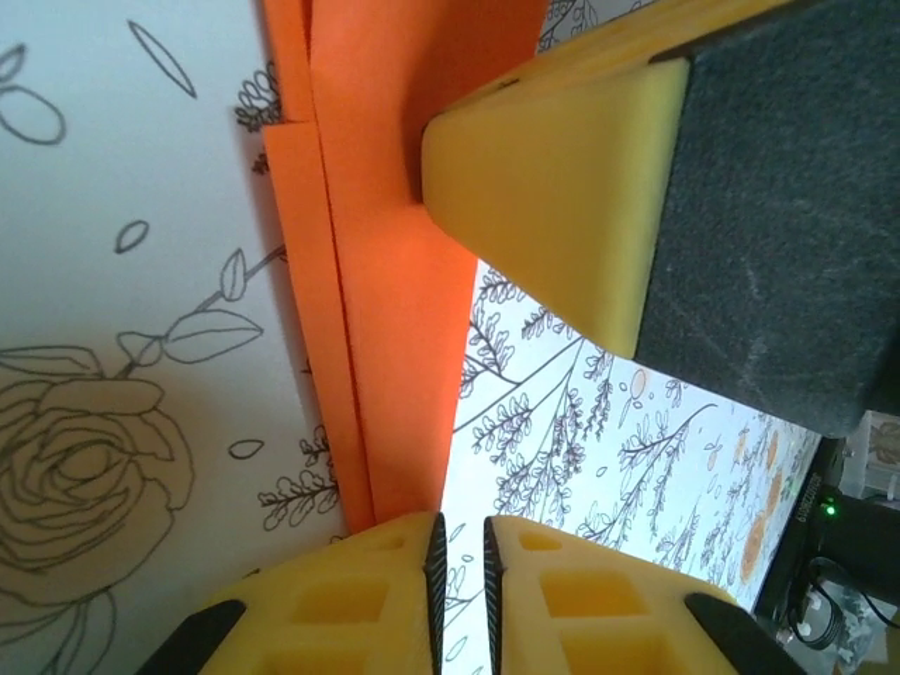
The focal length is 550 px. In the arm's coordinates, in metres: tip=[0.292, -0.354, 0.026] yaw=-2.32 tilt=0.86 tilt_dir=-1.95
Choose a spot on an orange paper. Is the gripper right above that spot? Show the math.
Orange paper: pixel (391, 62)
Going straight down, the gripper lands at: (430, 522)
Offset right in the image ~ -0.009 m
Offset up in the image ~ 0.075 m
Image right, in the arm's axes = (cos(yaw), sin(yaw)) = (cos(-2.32), sin(-2.32)) = (-0.681, -0.732)
Image up, in the arm's axes = (-sin(yaw), cos(yaw)) = (0.732, -0.681)
Move = offset right * image right + offset up * image up = -0.009 * (-0.681, -0.732) + 0.075 * (0.732, -0.681) = (0.061, -0.044) m
New position = tip + move = (0.292, -0.354) + (0.061, -0.044) = (0.353, -0.398) m
Distance to move = sqrt(0.061**2 + (-0.044)**2) = 0.075 m
Lined up (within 0.02 m)? 0.075 >= 0.02, so no
